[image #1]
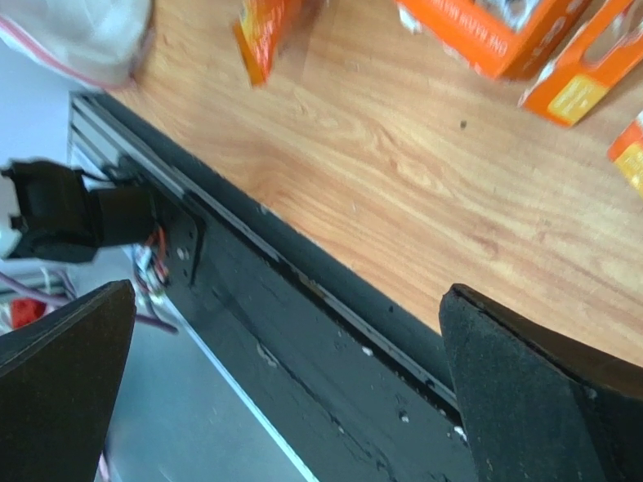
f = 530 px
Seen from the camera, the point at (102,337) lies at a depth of 4.9 in.
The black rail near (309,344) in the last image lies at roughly 14.7 in from the camera.
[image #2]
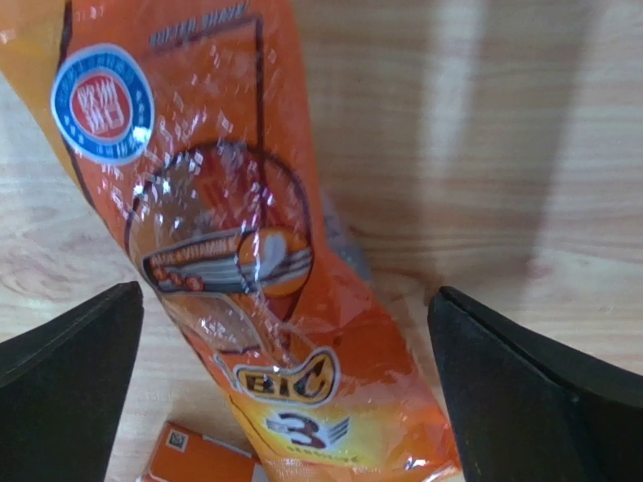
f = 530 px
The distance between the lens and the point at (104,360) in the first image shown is 5.0 in.
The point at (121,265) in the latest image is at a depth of 6.1 in.
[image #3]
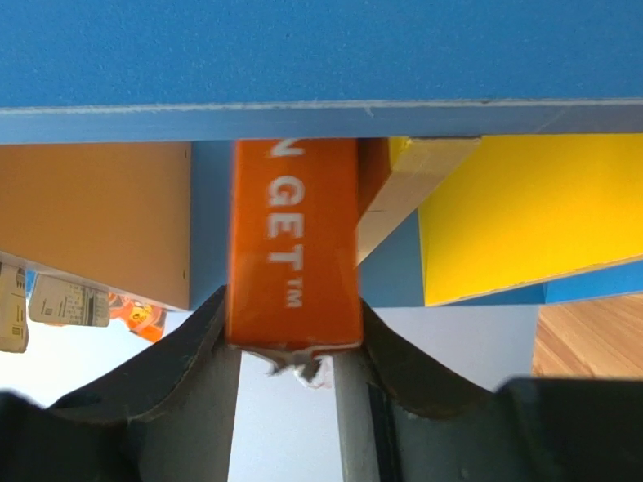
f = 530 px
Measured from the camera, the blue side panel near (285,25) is 2.9 in away.
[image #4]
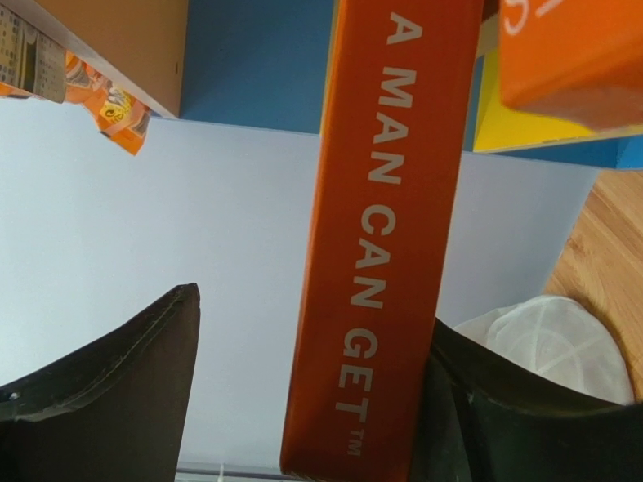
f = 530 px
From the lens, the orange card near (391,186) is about 3.6 in away.
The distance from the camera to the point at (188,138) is 21.1 in.
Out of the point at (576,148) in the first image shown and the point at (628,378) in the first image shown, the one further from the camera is the point at (576,148) in the first image shown.
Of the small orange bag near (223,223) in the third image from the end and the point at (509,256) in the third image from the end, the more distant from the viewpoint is the point at (509,256) in the third image from the end.
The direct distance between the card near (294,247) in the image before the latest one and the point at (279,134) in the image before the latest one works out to 1.1 in.
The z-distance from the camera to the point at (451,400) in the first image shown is 11.8 in.
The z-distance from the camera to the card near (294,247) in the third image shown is 4.1 in.
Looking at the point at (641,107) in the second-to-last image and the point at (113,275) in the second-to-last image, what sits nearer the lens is the point at (641,107) in the second-to-last image.
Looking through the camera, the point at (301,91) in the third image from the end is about 4.3 in away.
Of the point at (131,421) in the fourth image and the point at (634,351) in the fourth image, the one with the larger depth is the point at (634,351) in the fourth image.
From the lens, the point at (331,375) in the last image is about 3.9 in away.
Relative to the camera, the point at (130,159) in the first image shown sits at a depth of 22.8 in.
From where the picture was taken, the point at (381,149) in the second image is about 5.3 in away.
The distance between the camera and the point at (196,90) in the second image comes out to 4.1 in.
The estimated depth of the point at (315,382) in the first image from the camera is 14.6 in.
